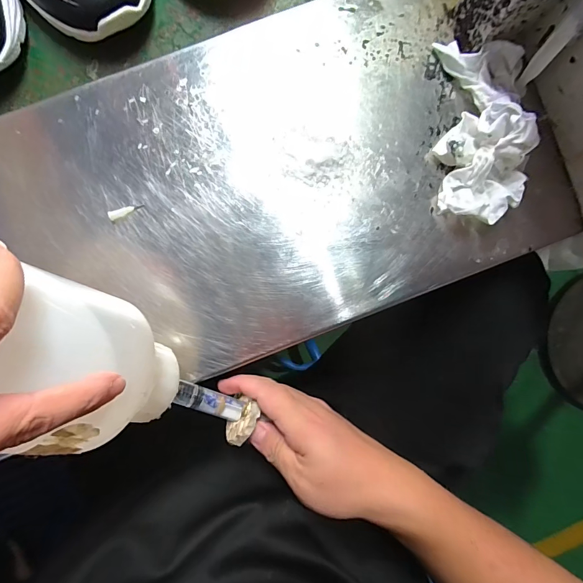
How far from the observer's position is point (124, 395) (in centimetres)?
19.1

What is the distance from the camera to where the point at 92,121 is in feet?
0.874

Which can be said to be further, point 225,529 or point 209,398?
point 209,398

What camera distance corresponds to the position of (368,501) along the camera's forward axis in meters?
0.241

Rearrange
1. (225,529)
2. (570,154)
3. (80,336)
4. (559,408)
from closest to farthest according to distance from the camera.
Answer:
(80,336) < (225,529) < (570,154) < (559,408)

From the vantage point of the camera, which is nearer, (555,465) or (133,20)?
(133,20)

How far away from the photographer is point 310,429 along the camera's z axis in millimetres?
247

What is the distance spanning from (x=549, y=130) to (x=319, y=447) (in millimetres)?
288

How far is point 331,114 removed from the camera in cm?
27.1

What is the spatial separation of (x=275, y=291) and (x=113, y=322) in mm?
119

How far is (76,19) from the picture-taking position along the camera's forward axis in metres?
0.264

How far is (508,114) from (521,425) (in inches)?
39.16

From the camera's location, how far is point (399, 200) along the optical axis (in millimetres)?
274

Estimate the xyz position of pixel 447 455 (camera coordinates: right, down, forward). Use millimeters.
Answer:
(154, 162, 358)

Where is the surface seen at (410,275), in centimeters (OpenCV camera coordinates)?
(9.1, -1.2, 27.6)

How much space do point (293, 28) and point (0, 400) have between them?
0.960 feet

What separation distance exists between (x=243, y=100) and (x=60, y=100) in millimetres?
134

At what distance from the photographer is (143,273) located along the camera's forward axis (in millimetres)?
271

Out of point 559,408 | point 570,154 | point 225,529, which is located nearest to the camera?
point 225,529

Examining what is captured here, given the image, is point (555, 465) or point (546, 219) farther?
point (555, 465)

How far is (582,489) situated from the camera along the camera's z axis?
0.971m

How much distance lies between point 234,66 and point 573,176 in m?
0.266

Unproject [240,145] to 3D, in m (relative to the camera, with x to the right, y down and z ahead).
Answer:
(-0.038, -0.109, 0.270)
